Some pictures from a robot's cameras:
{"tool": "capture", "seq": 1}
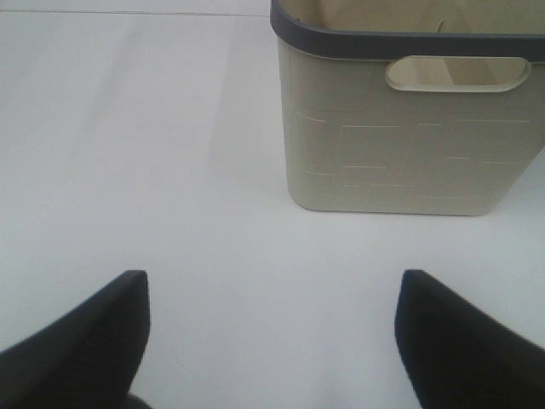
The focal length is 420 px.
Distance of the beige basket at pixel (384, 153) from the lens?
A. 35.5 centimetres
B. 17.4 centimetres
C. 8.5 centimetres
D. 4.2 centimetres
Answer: A
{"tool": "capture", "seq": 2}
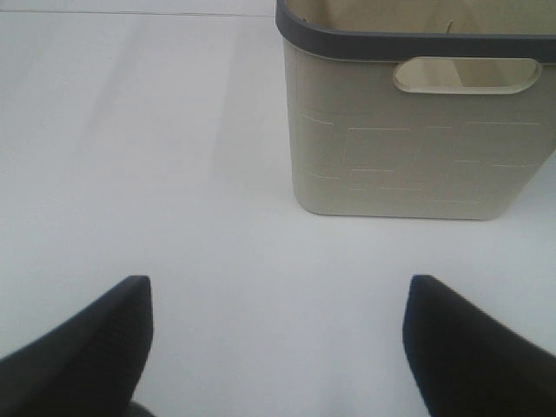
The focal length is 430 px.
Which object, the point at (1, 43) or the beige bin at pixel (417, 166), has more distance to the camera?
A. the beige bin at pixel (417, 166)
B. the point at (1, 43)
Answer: B
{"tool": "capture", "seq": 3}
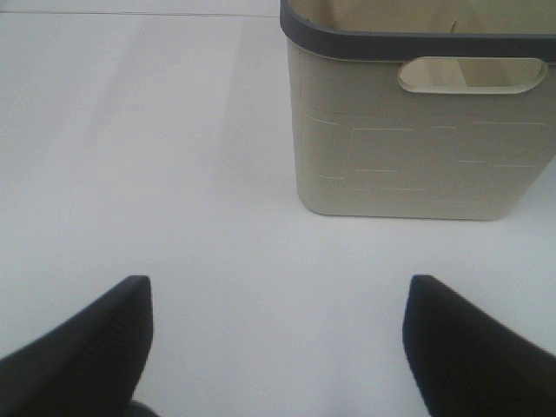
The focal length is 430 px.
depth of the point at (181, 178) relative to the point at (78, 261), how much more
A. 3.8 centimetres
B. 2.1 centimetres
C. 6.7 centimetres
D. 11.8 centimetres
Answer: C
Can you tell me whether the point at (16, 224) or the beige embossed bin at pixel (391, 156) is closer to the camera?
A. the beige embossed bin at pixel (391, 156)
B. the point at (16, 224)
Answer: A
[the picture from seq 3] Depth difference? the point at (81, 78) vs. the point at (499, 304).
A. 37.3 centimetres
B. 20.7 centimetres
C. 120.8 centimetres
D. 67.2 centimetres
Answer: B
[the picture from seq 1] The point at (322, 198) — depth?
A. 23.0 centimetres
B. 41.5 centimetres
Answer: B
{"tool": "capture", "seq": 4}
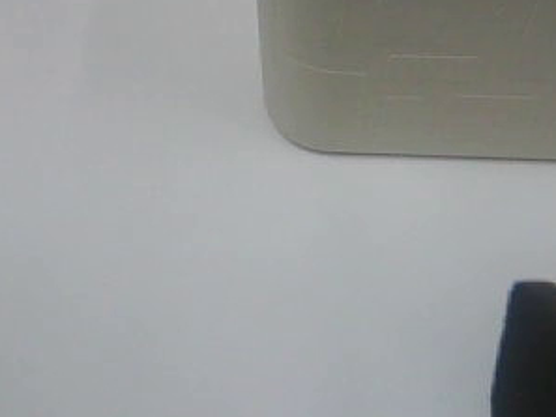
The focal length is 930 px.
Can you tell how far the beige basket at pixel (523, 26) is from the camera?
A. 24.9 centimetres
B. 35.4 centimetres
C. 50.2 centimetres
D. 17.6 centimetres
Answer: B
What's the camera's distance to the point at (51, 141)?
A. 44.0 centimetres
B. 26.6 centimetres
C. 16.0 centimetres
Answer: A
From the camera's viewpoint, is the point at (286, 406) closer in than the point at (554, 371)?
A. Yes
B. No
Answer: B
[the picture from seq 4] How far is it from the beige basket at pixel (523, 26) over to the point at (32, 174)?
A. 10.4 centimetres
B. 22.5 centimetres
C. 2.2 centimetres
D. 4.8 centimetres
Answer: B
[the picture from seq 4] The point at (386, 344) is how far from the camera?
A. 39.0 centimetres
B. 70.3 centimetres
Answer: A
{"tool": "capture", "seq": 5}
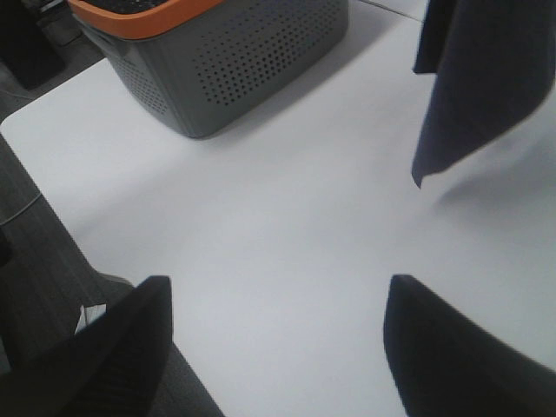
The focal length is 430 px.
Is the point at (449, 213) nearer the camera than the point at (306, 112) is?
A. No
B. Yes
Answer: B
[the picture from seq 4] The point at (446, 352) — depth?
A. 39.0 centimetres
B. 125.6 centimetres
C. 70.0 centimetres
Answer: A
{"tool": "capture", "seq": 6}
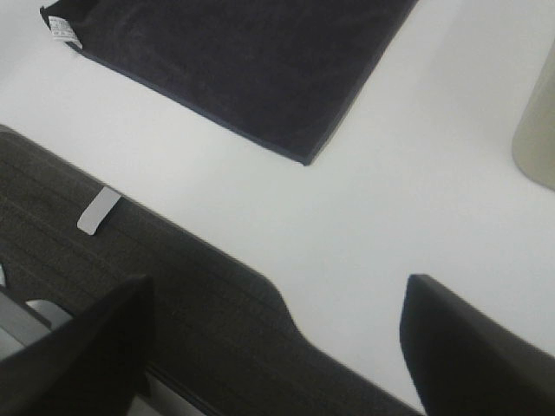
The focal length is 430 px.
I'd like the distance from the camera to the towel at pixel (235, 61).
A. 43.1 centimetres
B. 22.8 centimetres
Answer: A
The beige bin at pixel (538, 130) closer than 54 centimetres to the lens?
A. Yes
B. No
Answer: A
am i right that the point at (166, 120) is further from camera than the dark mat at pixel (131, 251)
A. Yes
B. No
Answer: B
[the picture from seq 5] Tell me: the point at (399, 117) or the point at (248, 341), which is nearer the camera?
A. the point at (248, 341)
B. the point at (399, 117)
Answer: A
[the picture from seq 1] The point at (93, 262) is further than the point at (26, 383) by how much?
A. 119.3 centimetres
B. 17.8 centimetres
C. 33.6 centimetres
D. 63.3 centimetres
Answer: C
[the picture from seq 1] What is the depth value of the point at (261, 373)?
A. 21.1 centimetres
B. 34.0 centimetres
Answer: B
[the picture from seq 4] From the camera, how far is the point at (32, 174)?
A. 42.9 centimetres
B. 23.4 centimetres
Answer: A
